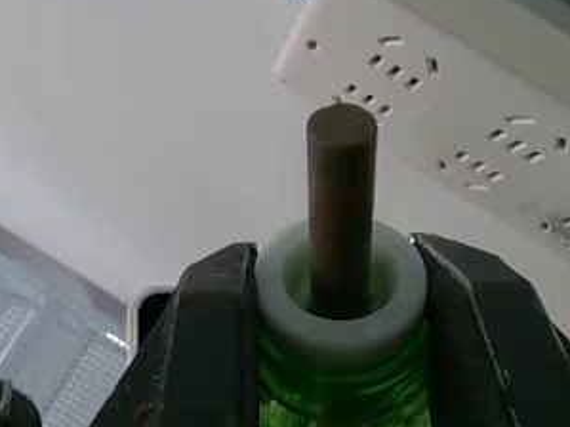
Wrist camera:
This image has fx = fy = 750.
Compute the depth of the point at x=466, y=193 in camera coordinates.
24.8 centimeters
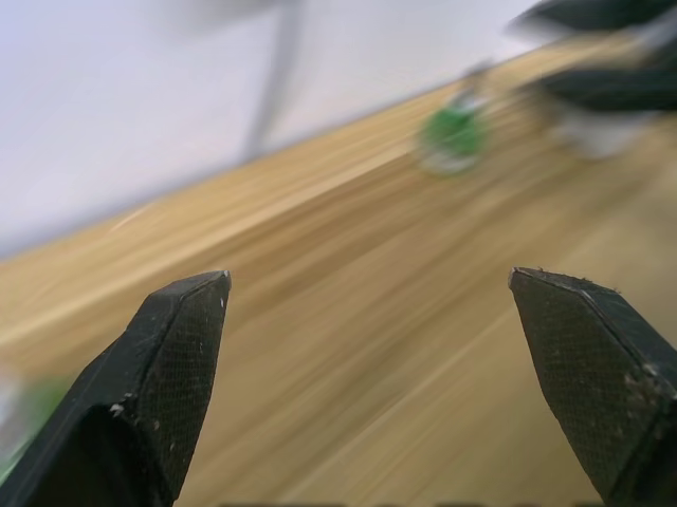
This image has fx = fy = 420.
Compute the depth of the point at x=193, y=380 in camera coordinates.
7.6 centimeters
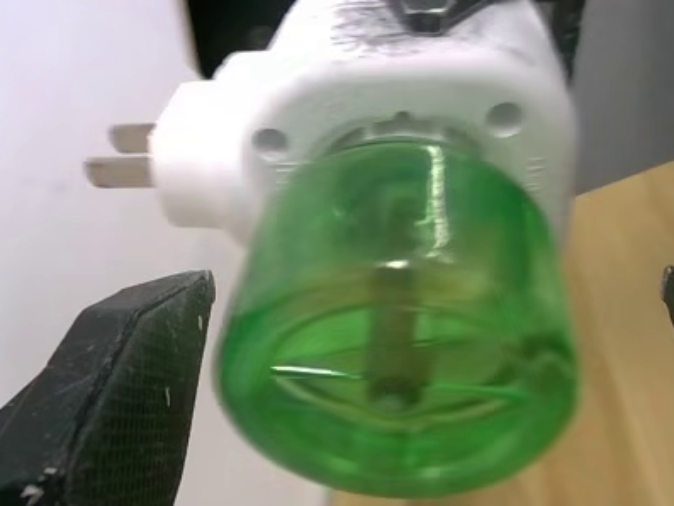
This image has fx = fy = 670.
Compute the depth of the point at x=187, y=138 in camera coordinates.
11.8 centimeters
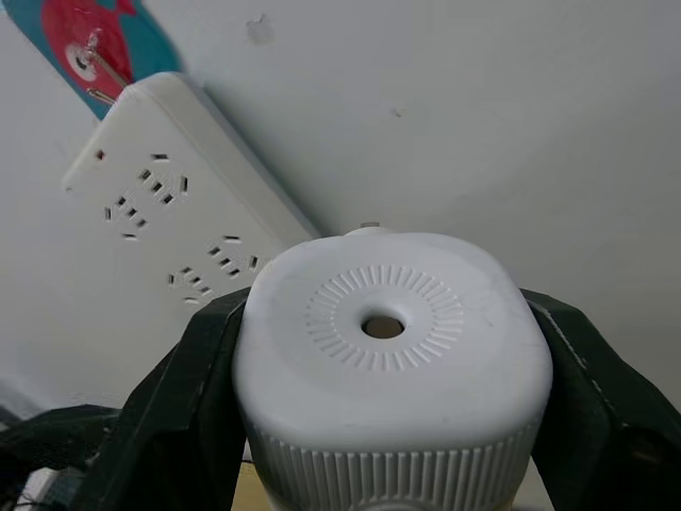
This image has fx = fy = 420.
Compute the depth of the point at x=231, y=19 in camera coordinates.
15.9 centimeters
